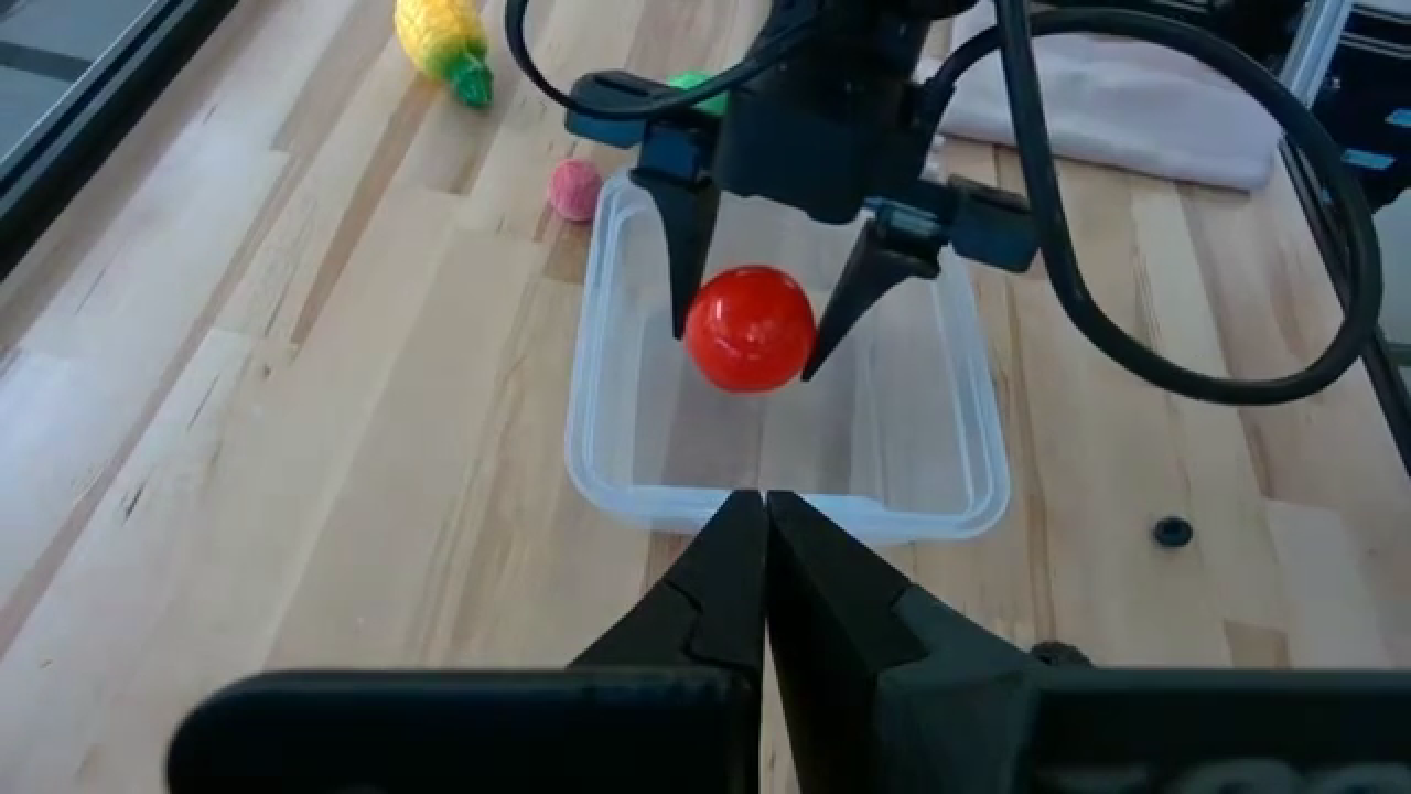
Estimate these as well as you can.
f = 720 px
Seen from the camera, the red ball at (750, 327) lies at a depth of 30.6 centimetres.
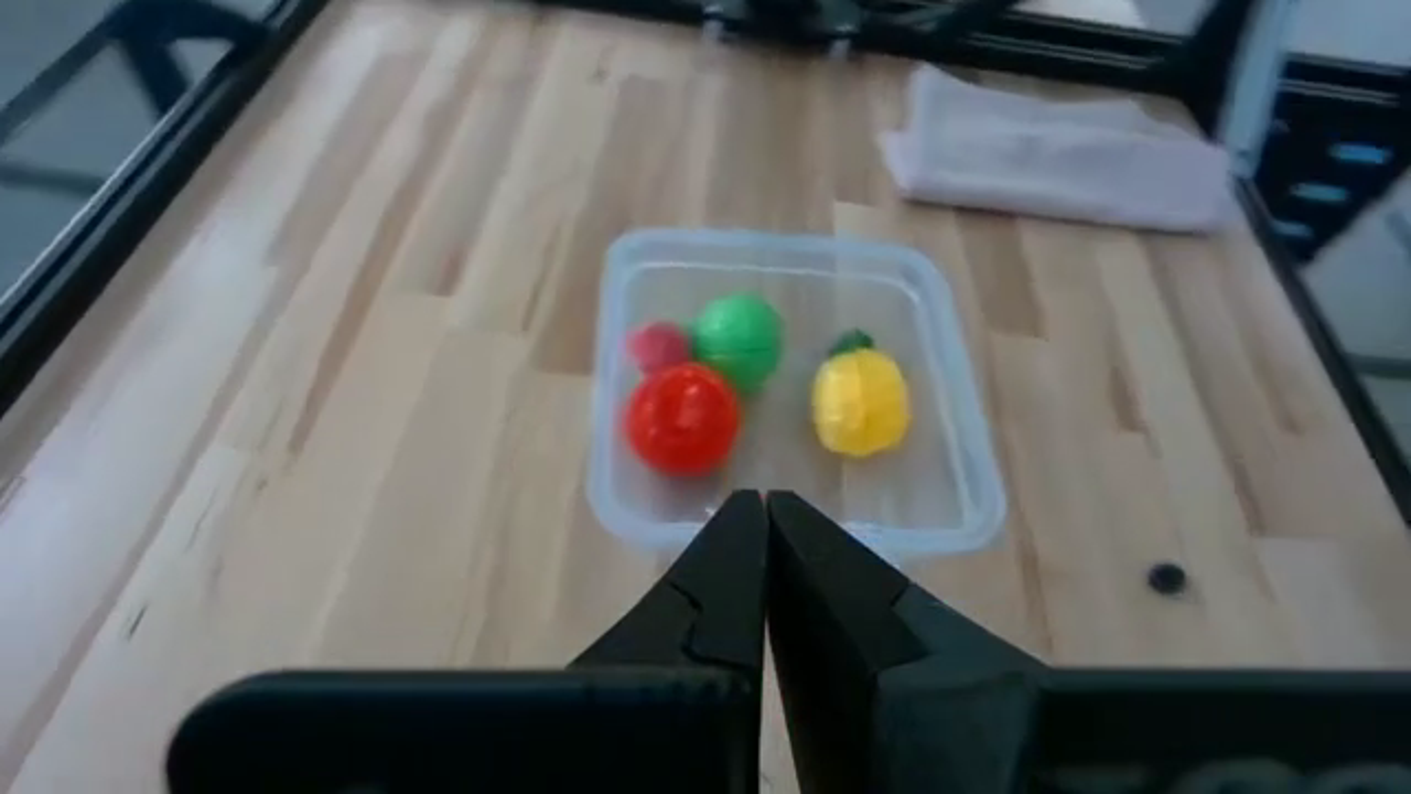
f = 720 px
Seen from the camera, the yellow toy fruit at (858, 402) lies at a depth of 35.4 centimetres.
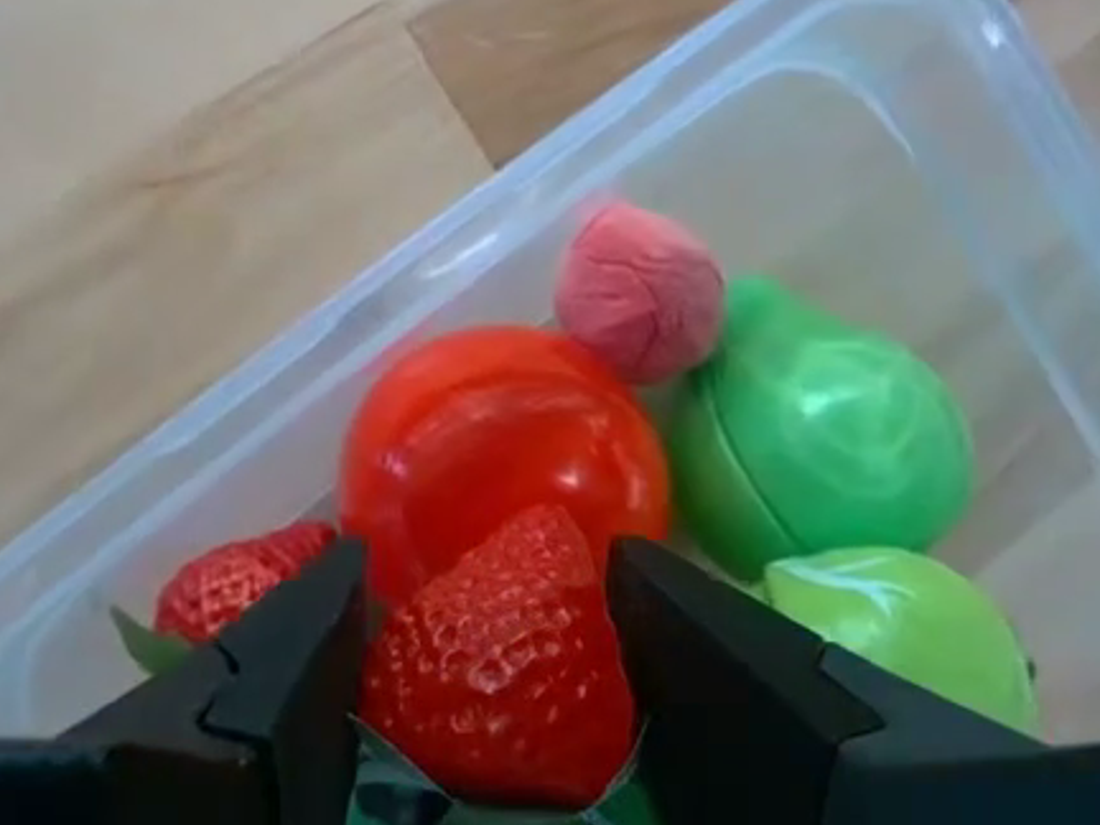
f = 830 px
Seen from the camera, the strawberry at (495, 658) lies at a depth of 8.8 centimetres.
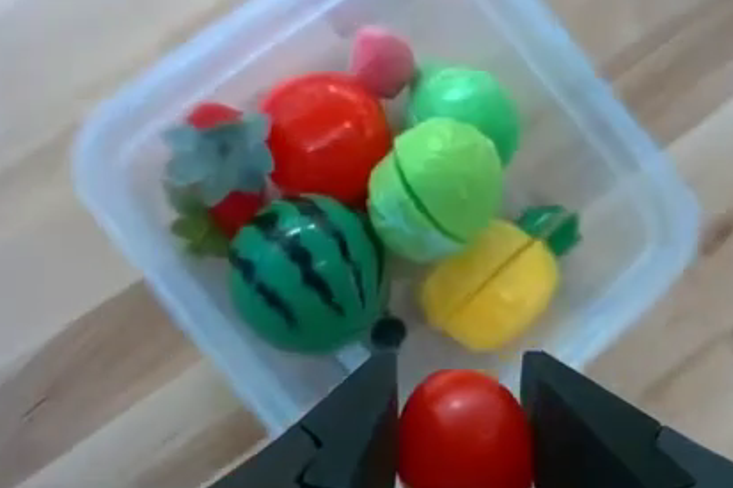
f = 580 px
Seen from the camera, the small red round fruit at (465, 440) lies at a depth of 9.3 centimetres.
